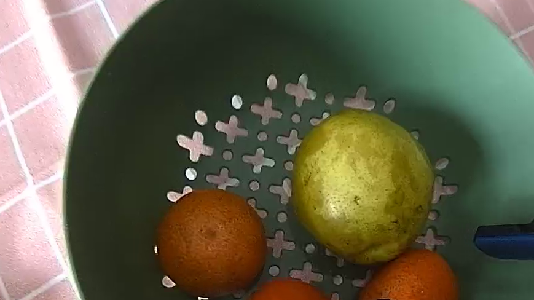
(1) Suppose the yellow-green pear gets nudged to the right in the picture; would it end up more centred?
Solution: no
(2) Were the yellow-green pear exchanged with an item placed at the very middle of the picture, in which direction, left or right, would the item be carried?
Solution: right
